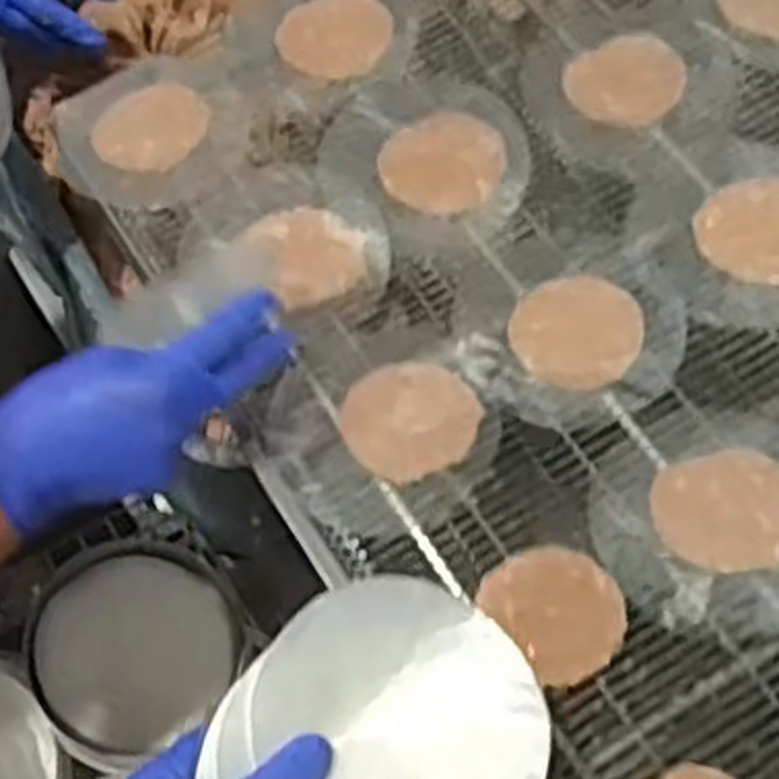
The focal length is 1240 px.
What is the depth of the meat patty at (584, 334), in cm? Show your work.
Edge pixels: (506, 334), (646, 334)
Real size ≈ 7.6 cm
Apparent size = 646 − 506 = 140 px
Distance from the camera = focal length × real size ÷ apparent size = 1240 × 7.6 ÷ 140 = 67.3 cm
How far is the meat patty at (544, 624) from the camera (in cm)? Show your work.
Edge pixels: (513, 554), (605, 669)
Real size ≈ 7.2 cm
Apparent size = √((605 − 513)² + (669 − 554)²) = 147 px
Distance from the camera = focal length × real size ÷ apparent size = 1240 × 7.2 ÷ 147 = 60.7 cm
